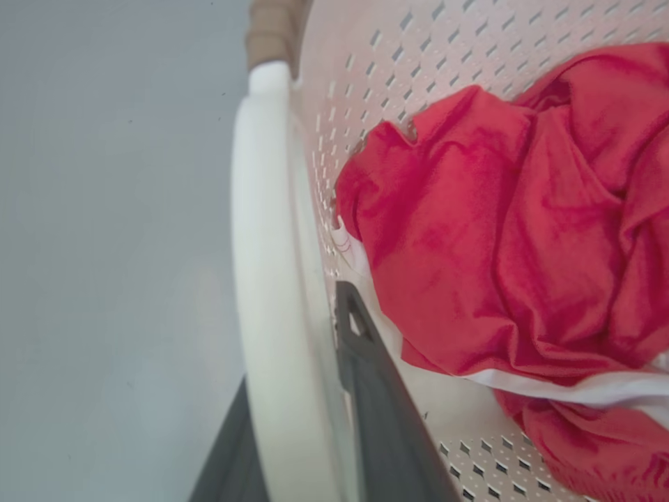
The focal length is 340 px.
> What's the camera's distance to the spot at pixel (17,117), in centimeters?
29.1
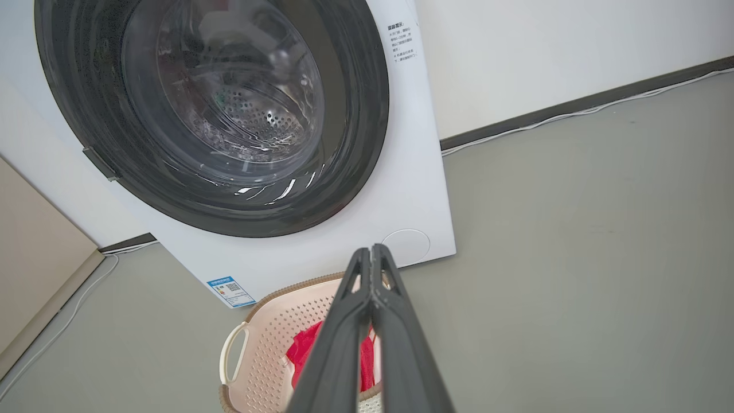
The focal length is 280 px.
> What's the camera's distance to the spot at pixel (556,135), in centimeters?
96.4
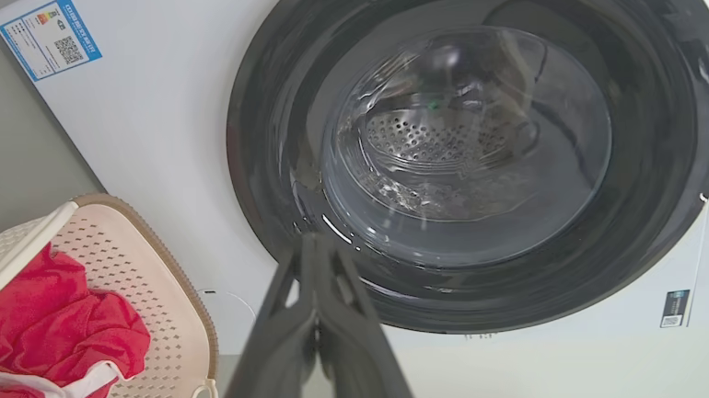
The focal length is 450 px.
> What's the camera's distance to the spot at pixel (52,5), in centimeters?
49.4
